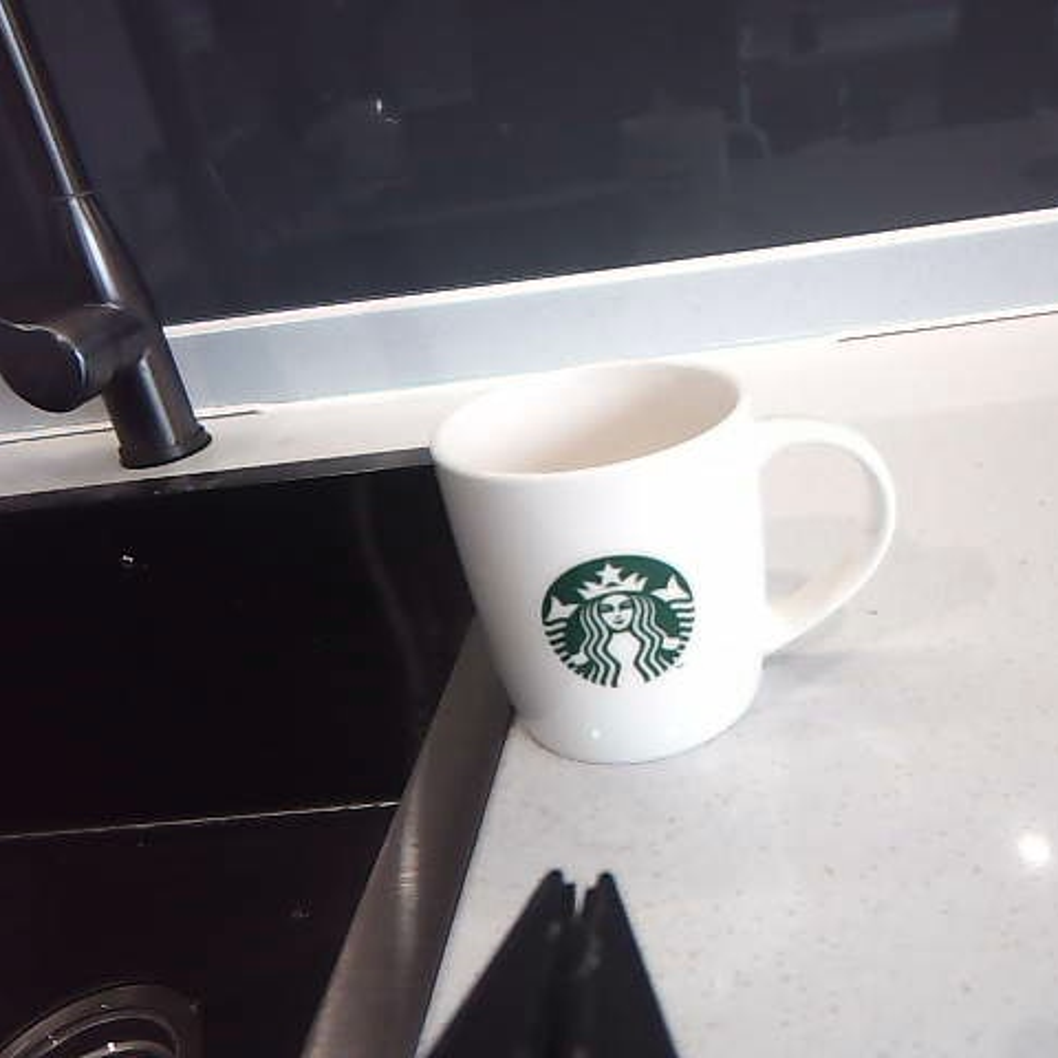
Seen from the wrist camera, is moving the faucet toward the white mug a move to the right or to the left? right
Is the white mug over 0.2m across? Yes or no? No.
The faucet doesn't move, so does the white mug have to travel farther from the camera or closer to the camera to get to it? farther
